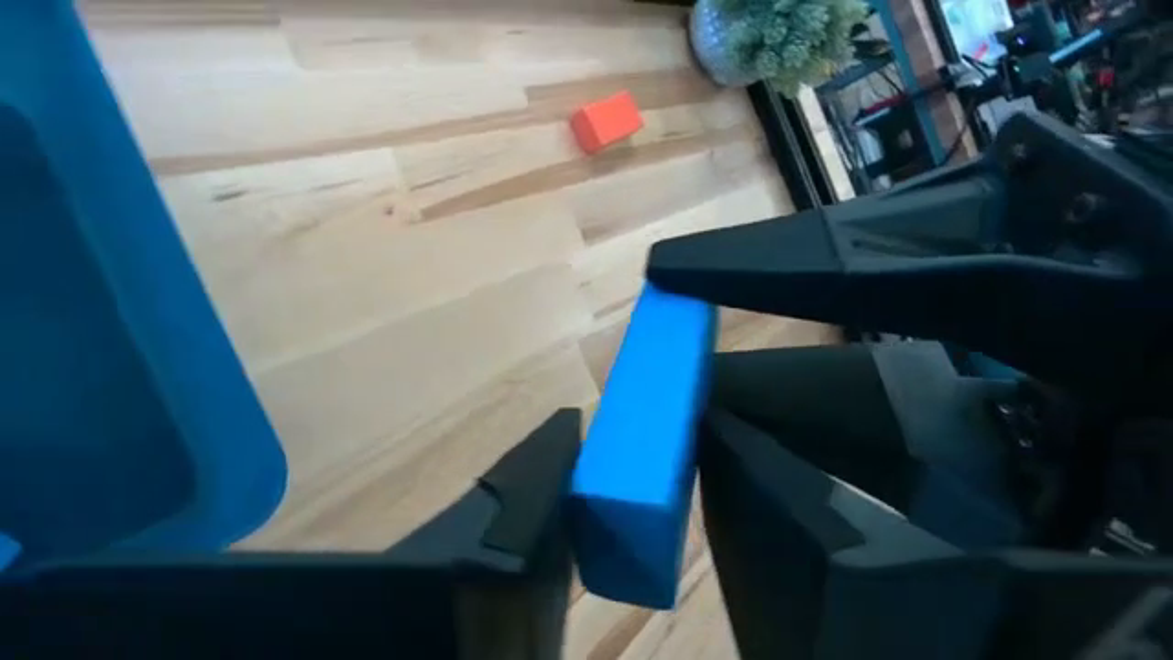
will need to grip the red-orange block, how wide is it 1.4 in
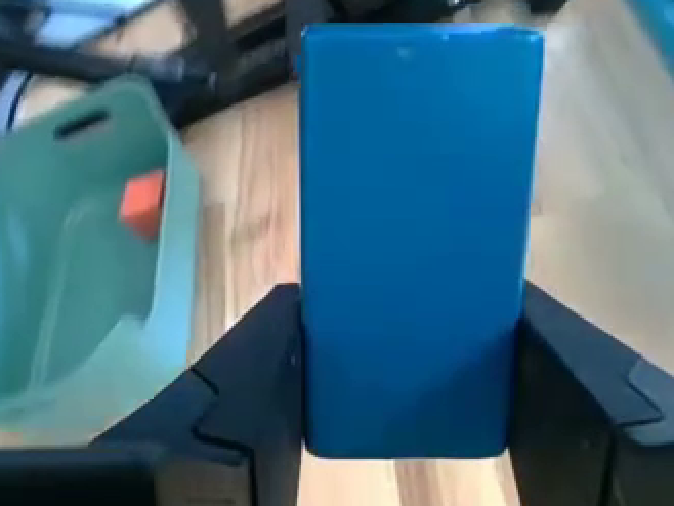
will need to grip the blue block, how wide is it 1.1 in
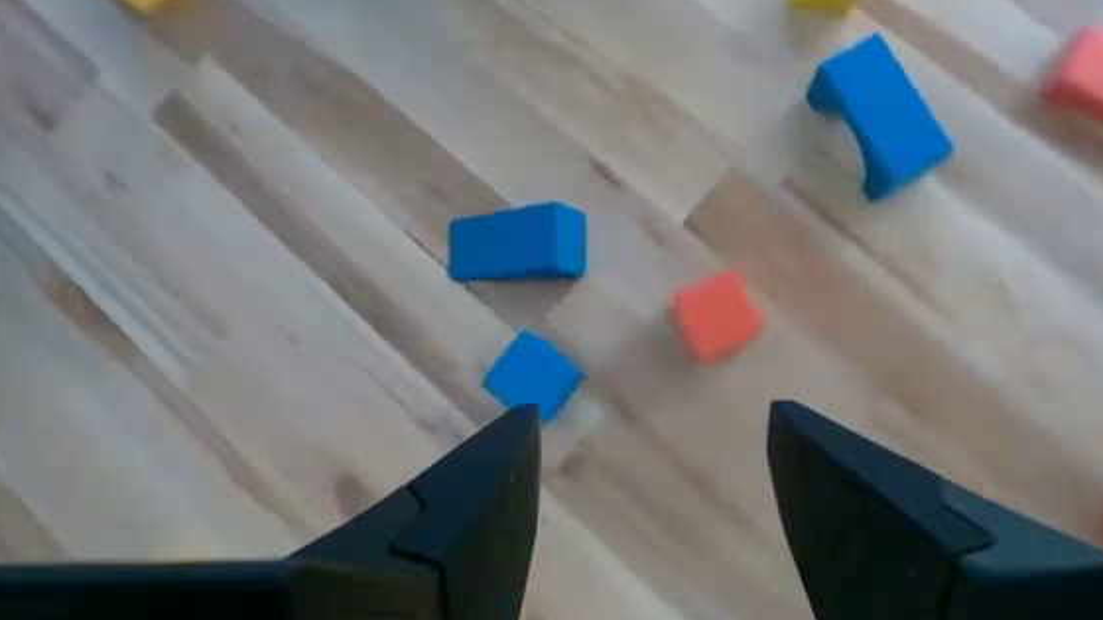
will need to grip the orange cube located at (717, 317), how wide is it 1.3 in
